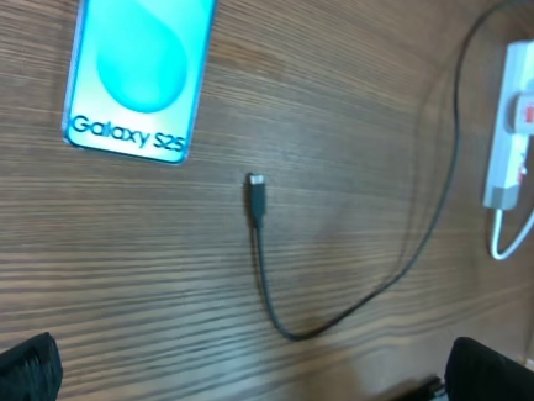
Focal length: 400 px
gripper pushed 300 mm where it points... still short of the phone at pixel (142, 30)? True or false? false
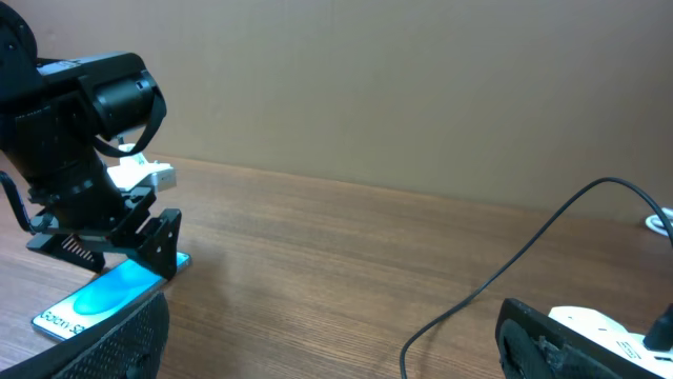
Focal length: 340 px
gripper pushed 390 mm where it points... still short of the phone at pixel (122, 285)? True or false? false
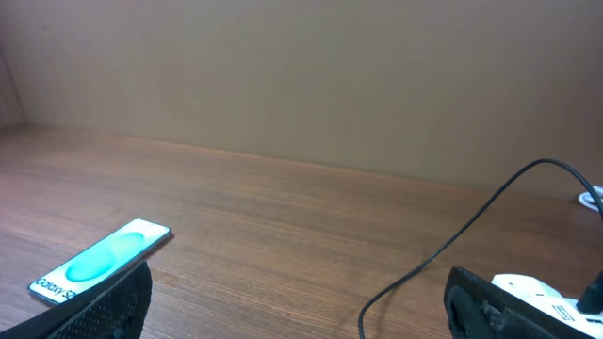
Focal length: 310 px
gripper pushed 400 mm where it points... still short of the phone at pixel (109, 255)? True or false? false
